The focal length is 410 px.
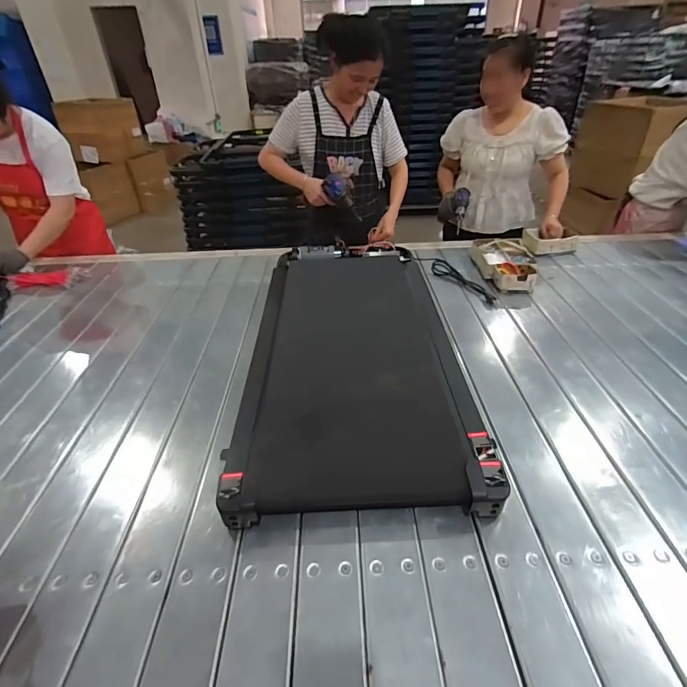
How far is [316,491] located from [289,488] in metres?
0.049

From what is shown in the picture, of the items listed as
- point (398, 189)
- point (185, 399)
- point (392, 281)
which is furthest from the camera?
point (398, 189)

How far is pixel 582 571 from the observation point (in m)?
0.642

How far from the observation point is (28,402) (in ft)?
3.411

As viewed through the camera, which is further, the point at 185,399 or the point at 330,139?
the point at 330,139

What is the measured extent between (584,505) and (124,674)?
76.9 centimetres

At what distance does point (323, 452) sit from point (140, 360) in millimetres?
699

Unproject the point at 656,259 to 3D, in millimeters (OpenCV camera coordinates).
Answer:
(1259, -336, 1631)

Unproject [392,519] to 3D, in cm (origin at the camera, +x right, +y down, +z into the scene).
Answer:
(8.7, 31.2, 72.0)

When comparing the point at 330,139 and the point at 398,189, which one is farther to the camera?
the point at 398,189

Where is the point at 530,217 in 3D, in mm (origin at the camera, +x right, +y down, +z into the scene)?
(868, -584, 1880)

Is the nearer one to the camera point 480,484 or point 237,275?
point 480,484

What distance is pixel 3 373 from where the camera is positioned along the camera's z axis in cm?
116.4

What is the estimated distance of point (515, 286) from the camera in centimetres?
137.8

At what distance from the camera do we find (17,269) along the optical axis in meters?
1.646

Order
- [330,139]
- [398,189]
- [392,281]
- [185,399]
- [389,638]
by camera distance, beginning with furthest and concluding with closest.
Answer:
1. [398,189]
2. [330,139]
3. [392,281]
4. [185,399]
5. [389,638]

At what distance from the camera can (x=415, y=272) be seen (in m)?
1.383

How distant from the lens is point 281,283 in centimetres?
134.5

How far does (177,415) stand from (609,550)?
0.907 metres

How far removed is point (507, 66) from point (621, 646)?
183.4 centimetres

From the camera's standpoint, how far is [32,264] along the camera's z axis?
66.26 inches

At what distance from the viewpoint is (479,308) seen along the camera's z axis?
133.2cm

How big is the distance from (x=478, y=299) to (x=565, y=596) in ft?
3.040
